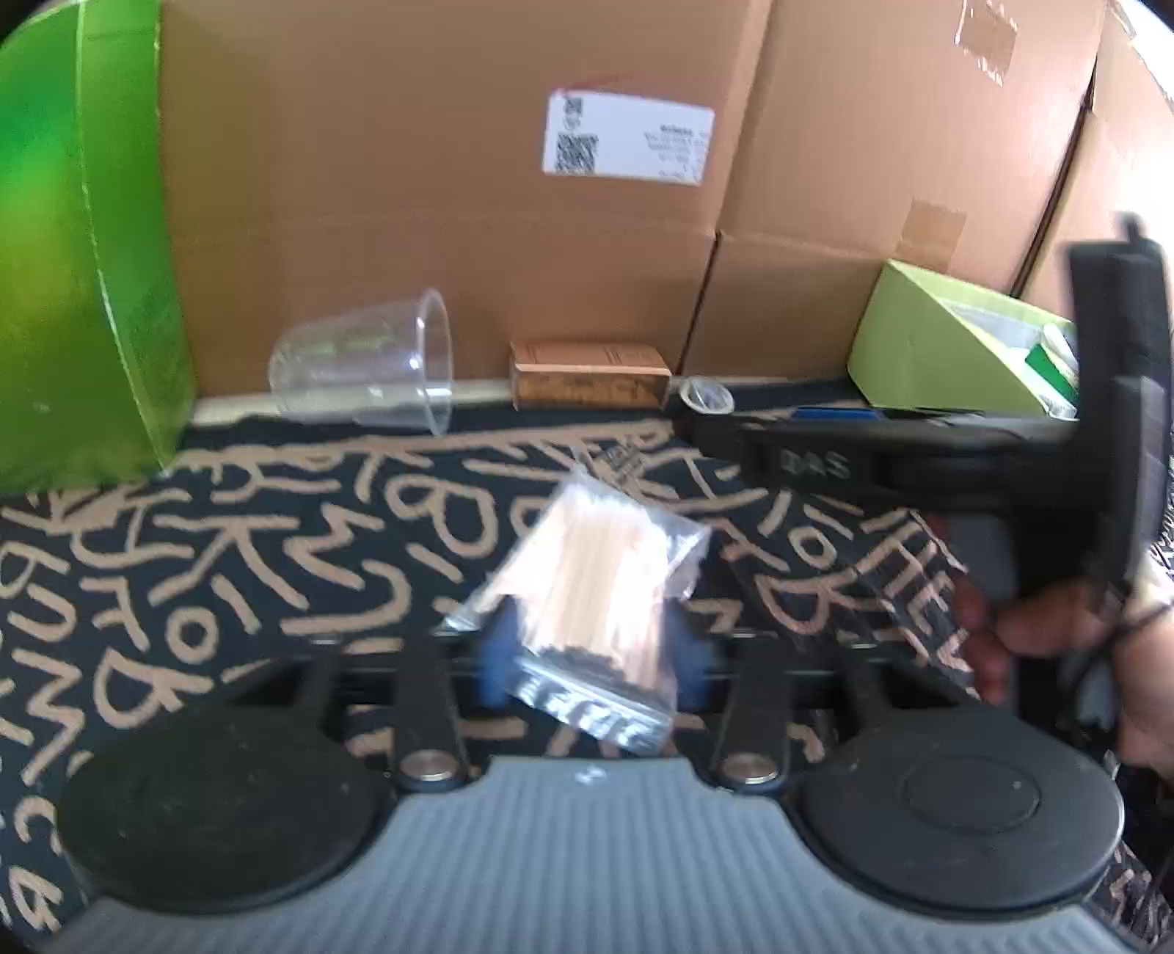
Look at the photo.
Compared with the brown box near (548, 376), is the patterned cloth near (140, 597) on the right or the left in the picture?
left
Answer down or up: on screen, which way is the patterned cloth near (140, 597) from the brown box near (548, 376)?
down
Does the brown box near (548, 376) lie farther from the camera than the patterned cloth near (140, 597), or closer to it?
farther
